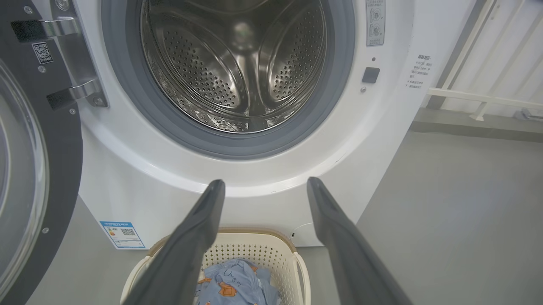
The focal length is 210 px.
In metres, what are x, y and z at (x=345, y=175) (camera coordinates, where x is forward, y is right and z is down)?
(0.389, 0.137, 0.050)

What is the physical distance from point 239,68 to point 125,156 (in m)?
0.361

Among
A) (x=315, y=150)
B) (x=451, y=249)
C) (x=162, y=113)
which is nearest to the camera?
(x=162, y=113)

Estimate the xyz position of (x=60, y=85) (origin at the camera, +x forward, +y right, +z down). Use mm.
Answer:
(224, -239, -71)

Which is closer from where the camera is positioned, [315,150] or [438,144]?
[315,150]

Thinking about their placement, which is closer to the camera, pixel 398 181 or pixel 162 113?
pixel 162 113

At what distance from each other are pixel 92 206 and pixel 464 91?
5.828ft

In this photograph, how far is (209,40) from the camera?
53.0cm

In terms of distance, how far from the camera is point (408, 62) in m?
0.278

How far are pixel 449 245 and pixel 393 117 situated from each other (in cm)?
54.0

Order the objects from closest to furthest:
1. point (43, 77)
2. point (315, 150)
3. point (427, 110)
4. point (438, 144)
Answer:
point (43, 77)
point (315, 150)
point (438, 144)
point (427, 110)

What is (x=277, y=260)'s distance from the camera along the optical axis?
0.448 meters

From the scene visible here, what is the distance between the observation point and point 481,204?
2.458 ft

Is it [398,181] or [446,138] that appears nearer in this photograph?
[398,181]

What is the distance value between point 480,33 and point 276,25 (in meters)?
1.236

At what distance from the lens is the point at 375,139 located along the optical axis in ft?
1.139

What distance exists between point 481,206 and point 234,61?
0.998 metres

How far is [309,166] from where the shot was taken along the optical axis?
0.387 metres

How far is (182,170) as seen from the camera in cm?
37.1

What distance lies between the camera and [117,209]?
391 millimetres

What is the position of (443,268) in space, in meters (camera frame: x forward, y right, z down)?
(0.532, 0.454, 0.318)

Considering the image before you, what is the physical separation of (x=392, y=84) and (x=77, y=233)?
0.762 metres

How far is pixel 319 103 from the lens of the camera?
32.4 centimetres
